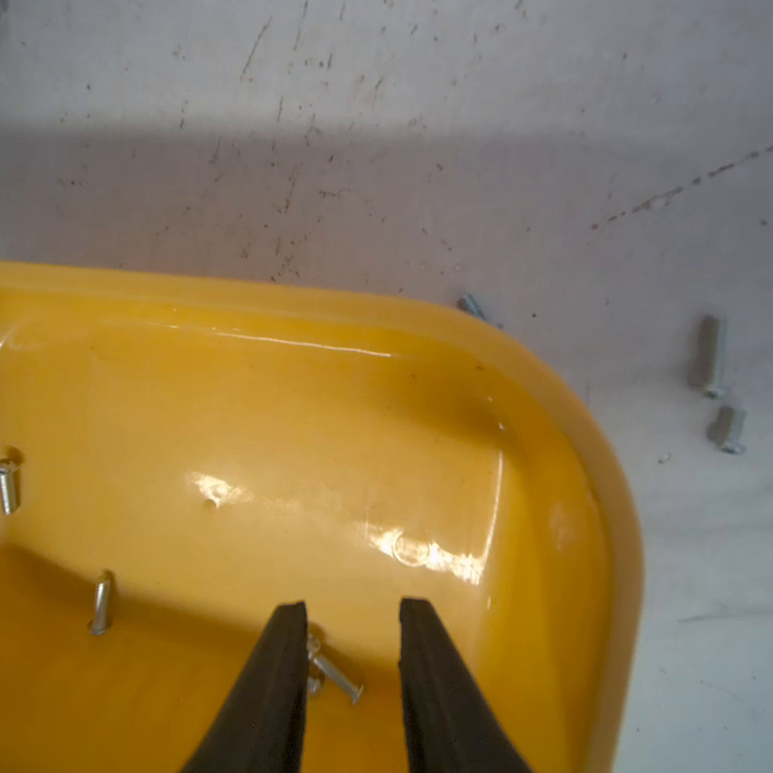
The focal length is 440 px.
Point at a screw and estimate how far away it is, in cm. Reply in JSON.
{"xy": [5, 469], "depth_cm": 19.0}
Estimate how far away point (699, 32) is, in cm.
12.1
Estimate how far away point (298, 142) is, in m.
0.147
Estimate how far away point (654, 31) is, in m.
0.123
